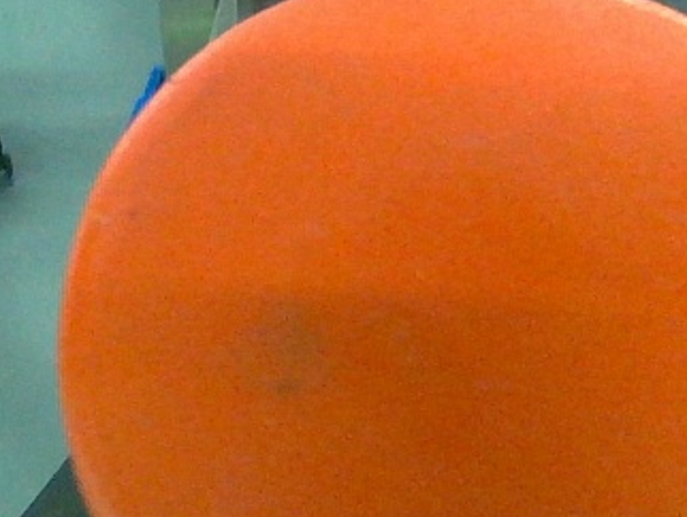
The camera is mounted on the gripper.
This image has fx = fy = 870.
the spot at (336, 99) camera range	6.9 centimetres.
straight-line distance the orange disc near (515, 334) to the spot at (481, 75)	2.2 centimetres.
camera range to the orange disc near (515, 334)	6.3 centimetres.
